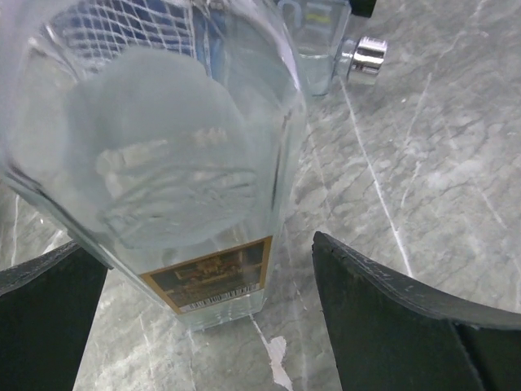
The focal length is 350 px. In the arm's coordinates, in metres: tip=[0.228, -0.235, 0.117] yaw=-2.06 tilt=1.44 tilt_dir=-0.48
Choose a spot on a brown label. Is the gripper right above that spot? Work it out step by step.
Brown label: at (195, 284)
Going straight down, the gripper lands at: (220, 304)
Offset right in the image ≈ -0.005 m
Offset up in the image ≈ -0.021 m (measured parallel to the ground, though from here the point appears above the landing spot)
Image right, in the arm's axes = (cos(yaw), sin(yaw)) = (cos(-2.06), sin(-2.06)) = (-0.470, -0.883)
Image up, in the arm's axes = (-sin(yaw), cos(yaw)) = (0.883, -0.470)
Move = offset right * image right + offset up * image up = -0.005 * (-0.470, -0.883) + (-0.021) * (0.883, -0.470) = (-0.016, 0.014) m
Goal = tip + move = (0.228, -0.235) + (-0.016, 0.014) = (0.212, -0.221) m
Distance to move = sqrt((-0.016)^2 + 0.014^2) = 0.021 m
Lined up (within 0.02 m)? 0.021 >= 0.02, so no
